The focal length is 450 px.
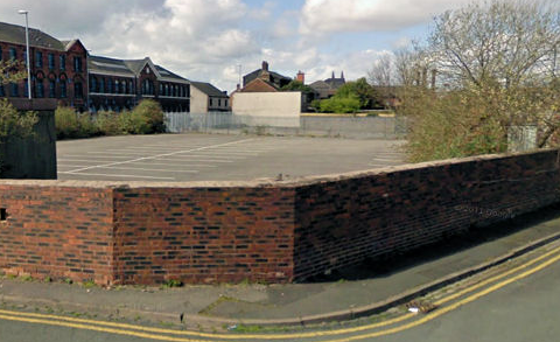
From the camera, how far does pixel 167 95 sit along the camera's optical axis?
59474 millimetres

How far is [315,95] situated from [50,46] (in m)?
59.0

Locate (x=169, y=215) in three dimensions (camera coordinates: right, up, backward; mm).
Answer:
(-1514, -605, -5985)

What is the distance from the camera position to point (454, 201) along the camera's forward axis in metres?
9.32

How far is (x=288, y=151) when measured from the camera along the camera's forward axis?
28983 millimetres

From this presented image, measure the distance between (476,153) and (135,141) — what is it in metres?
27.1

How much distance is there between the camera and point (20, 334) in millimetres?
4701

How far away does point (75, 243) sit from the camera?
5971 mm

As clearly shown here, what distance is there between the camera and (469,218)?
32.3ft

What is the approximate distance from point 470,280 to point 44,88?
27413mm

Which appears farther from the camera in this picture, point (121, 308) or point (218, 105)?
point (218, 105)

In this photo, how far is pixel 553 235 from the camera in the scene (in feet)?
33.2

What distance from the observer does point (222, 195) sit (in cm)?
613

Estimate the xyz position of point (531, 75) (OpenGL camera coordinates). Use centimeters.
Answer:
(654, 252, -1263)

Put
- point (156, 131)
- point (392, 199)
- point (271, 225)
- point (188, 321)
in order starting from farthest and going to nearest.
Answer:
point (156, 131) > point (392, 199) > point (271, 225) > point (188, 321)

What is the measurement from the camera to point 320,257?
6.74 meters

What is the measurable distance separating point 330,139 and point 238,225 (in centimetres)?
3664

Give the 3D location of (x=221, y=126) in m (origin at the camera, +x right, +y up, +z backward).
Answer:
(-6.87, 5.06, -50.78)

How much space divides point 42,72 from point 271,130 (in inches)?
973

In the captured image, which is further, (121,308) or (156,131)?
(156,131)

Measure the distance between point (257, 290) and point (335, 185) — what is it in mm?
1920

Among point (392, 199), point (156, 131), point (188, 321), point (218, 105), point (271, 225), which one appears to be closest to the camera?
point (188, 321)
